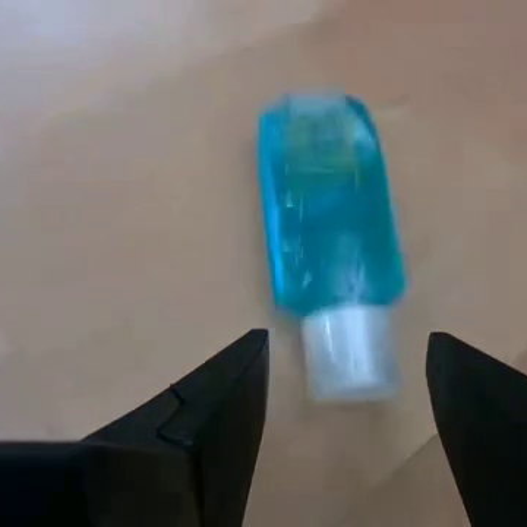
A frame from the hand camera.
In the tool frame, the small blue bottle at (333, 240) is offset from the fingertips by 0.2 centimeters left, 1.9 centimeters up and 2.3 centimeters forward.
In gripper coordinates, the offset from the fingertips to the white cap at (349, 338) is 0.1 centimeters right, 0.0 centimeters up and 0.5 centimeters forward.
